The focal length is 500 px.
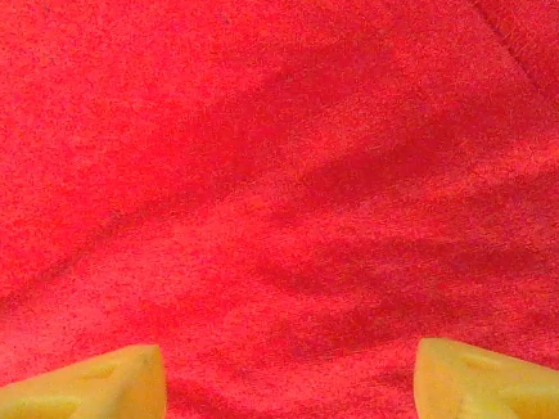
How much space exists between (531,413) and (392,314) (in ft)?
0.163

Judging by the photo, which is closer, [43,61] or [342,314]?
[342,314]

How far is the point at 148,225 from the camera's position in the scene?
0.469 ft

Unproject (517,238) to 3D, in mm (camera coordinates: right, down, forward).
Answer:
(53, 6, 111)

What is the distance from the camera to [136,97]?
0.458 feet

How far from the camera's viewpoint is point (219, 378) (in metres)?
0.141

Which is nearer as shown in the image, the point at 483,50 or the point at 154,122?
the point at 483,50

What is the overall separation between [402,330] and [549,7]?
8.0 centimetres

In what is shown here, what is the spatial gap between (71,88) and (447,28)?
4.19 inches

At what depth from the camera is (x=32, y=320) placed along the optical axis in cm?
16.3

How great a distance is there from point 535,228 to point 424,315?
0.032 m

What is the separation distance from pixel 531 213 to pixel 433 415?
0.163 ft

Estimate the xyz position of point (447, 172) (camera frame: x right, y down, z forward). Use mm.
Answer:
(38, -8, 114)

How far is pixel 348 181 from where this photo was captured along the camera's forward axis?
0.400ft

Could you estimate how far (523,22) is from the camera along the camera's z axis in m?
0.104

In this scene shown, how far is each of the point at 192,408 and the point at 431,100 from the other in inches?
4.14

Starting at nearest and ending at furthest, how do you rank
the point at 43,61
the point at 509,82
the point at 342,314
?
1. the point at 509,82
2. the point at 342,314
3. the point at 43,61

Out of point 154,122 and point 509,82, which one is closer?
point 509,82

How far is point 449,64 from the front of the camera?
111 mm

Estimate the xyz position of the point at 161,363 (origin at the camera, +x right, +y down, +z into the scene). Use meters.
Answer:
(-0.022, 0.028, 0.095)

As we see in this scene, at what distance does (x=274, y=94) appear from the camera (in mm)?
125

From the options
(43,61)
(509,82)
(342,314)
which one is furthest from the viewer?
(43,61)

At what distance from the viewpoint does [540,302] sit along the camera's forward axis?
111mm
